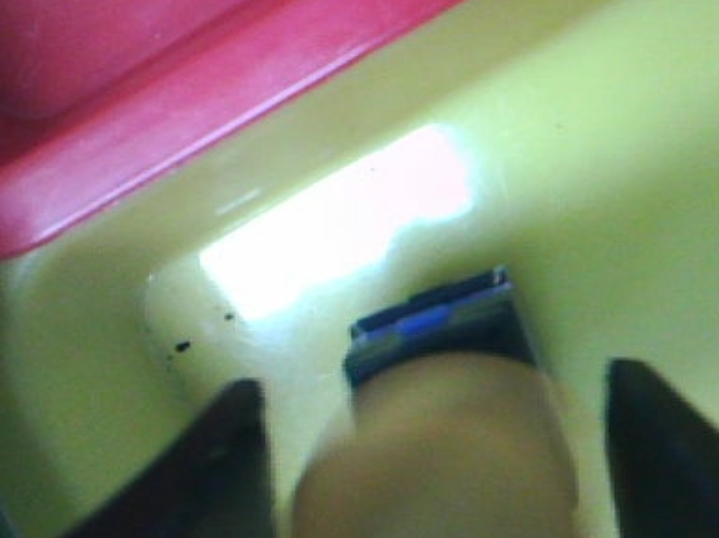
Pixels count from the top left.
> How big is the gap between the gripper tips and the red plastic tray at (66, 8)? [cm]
12.0 cm
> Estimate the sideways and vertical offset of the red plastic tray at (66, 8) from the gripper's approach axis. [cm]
7.5 cm left / 4.1 cm up
